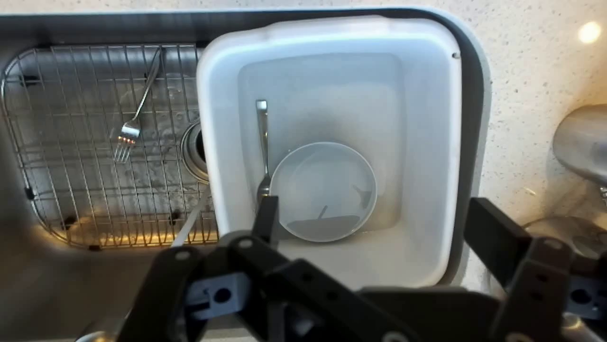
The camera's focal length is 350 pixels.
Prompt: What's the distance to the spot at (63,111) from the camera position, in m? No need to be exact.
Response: Approximately 0.58 metres

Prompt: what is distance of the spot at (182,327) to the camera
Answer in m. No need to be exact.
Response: Approximately 0.08 metres

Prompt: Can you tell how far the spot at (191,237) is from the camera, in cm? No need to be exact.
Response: Approximately 66 centimetres

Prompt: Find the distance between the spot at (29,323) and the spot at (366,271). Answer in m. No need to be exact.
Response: Approximately 0.49 metres

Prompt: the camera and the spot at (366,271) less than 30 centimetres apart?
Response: No

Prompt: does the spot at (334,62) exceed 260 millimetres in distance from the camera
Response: Yes

